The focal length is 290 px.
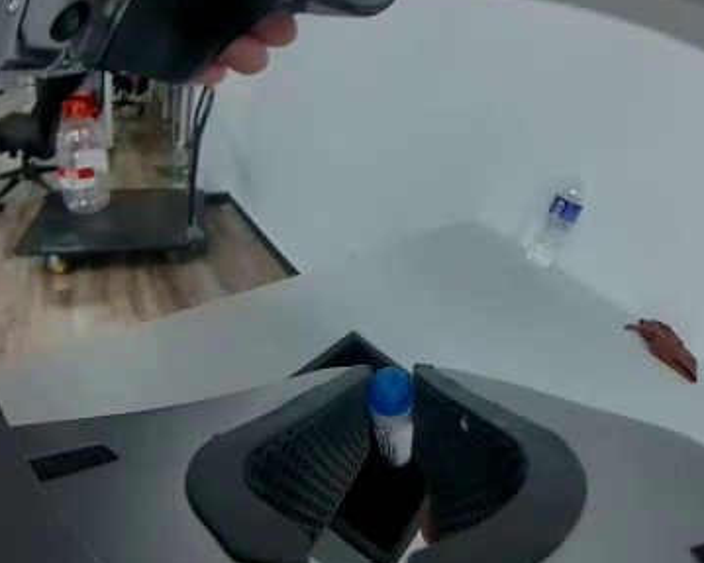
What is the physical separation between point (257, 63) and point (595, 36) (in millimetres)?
672

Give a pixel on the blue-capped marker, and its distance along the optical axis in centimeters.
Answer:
(391, 422), 10.9 centimeters

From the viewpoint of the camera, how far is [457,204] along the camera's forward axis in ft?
2.267

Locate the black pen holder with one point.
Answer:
(373, 505)

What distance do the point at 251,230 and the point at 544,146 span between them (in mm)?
1302

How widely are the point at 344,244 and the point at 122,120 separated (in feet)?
9.109

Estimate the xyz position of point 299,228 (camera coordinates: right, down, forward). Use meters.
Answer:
(-0.224, -0.217, 1.222)

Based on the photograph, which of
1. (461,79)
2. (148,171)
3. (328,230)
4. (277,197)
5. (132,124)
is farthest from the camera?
(132,124)

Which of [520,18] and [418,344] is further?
[520,18]

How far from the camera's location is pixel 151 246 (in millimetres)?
1019

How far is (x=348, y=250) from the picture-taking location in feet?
3.416

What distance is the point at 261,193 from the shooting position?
1.368 metres

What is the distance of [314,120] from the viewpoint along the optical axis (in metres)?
0.961

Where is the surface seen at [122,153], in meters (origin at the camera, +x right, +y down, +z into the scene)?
(-1.673, -0.828, 1.732)

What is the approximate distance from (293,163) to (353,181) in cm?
35.2

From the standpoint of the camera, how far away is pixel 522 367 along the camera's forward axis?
1.171 feet

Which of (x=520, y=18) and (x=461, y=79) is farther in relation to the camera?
(x=461, y=79)

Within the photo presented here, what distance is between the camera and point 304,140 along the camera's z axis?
40.56 inches

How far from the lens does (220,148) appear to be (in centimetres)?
160.7
